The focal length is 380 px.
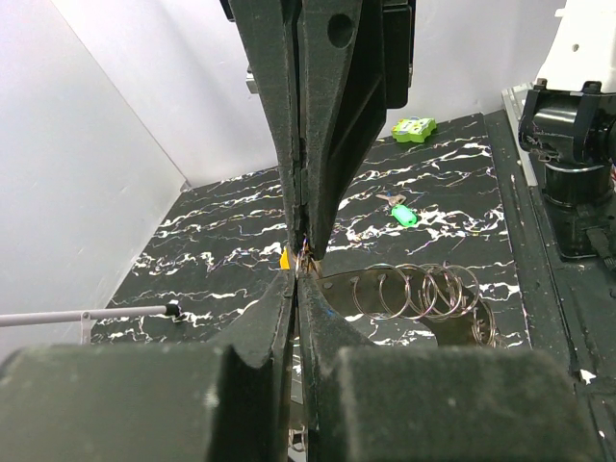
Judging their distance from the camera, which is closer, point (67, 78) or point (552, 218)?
point (552, 218)

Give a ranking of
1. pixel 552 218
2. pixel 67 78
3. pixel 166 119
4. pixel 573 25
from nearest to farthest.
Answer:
1. pixel 573 25
2. pixel 552 218
3. pixel 67 78
4. pixel 166 119

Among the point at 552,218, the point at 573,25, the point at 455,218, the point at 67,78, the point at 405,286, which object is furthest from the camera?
the point at 67,78

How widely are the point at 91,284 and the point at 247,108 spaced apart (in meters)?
0.47

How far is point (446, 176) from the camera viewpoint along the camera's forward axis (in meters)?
0.57

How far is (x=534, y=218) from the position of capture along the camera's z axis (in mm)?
460

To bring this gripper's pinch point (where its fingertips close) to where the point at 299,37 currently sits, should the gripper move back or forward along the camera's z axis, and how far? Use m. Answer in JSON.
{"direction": "back", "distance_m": 0.027}

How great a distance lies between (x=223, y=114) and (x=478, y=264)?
0.60 metres

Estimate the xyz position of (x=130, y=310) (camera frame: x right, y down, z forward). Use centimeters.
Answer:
(-24.8, 11.1, 54.6)

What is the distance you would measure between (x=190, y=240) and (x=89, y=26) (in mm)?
461

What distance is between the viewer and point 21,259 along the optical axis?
0.61m

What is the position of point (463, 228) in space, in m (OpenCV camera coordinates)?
(0.212, -0.007, 0.489)

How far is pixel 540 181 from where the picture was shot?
48.2 centimetres

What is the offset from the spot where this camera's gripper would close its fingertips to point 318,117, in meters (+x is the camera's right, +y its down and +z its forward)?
(0.008, -0.057, -0.022)

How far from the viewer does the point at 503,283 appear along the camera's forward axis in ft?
1.35

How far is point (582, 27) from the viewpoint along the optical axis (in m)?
0.33

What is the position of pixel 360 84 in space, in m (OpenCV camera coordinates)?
(0.024, -0.060, 0.150)

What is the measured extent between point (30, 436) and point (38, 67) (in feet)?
2.79

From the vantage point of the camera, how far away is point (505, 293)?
403 millimetres

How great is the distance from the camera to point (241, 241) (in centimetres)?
68.8

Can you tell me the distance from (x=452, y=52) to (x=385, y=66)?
1.849 ft

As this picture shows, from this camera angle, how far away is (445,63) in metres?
0.63

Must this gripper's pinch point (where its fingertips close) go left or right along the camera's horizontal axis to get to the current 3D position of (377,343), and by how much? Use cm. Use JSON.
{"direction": "right", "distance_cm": 1.8}

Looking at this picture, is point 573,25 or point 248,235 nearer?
point 573,25

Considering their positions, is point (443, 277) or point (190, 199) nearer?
point (443, 277)

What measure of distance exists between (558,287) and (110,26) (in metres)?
0.85

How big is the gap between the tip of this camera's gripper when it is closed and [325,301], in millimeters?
44
